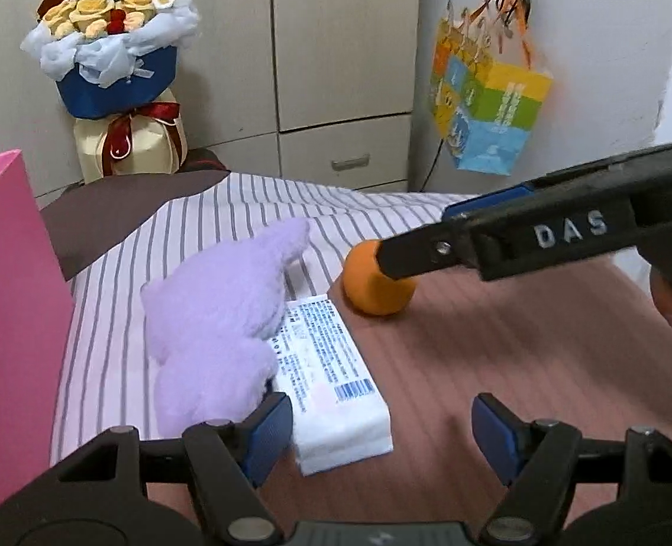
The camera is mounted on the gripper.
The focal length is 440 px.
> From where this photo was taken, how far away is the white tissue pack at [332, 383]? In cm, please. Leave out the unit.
18.0
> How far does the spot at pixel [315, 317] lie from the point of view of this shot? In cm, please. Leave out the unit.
21.0
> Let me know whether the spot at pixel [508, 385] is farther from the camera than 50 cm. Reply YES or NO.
NO.
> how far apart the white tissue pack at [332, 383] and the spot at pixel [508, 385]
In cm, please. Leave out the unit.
8.9
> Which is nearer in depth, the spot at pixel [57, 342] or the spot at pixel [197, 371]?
spot at pixel [197, 371]
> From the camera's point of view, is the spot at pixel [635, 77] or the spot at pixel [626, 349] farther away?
spot at pixel [635, 77]
